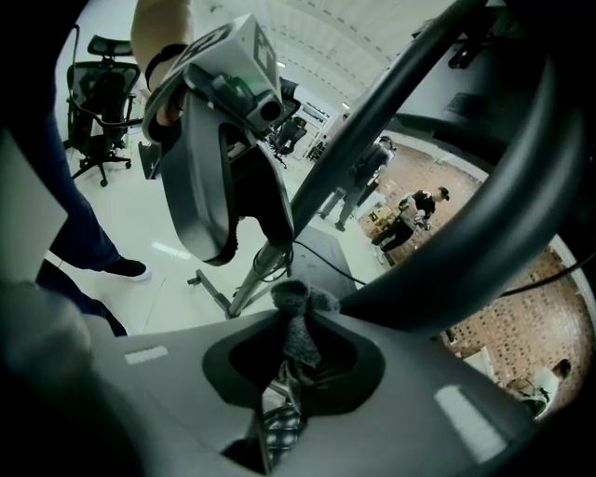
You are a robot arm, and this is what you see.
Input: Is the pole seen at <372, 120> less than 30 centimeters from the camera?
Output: yes
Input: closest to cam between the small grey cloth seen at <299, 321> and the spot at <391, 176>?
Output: That's the small grey cloth seen at <299, 321>.
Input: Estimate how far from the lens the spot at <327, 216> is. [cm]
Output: 259.2 centimeters from the camera.
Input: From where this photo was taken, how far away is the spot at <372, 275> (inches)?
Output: Close to 80.1 inches.
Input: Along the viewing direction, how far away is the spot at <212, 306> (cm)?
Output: Maybe 63.0 centimeters.
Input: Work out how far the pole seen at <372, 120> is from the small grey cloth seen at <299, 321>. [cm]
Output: Straight line: 24.8 centimeters.
